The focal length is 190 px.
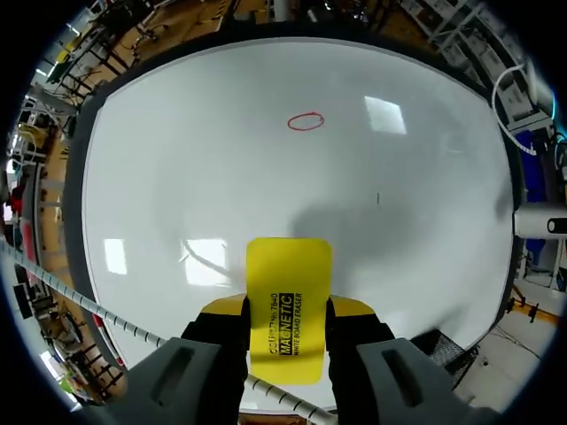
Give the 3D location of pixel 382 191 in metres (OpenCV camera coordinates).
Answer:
(0.098, -0.026, 0.177)

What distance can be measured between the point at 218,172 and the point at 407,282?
0.245 metres

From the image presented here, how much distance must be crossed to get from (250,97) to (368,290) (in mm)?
248

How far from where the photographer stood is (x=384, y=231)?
17.7 centimetres

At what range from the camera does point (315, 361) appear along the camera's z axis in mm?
84

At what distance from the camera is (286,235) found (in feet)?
0.578

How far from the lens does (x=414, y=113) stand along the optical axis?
17.6 centimetres

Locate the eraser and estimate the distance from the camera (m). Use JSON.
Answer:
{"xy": [288, 274], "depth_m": 0.094}

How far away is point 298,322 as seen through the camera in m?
0.088

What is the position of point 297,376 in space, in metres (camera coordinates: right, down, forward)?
(0.006, 0.097, 0.082)

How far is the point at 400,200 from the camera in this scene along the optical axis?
177mm

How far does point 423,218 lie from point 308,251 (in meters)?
0.170

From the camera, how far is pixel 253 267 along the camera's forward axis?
9.6 cm

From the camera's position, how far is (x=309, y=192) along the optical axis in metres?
0.176

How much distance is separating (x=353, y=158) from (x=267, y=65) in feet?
0.514
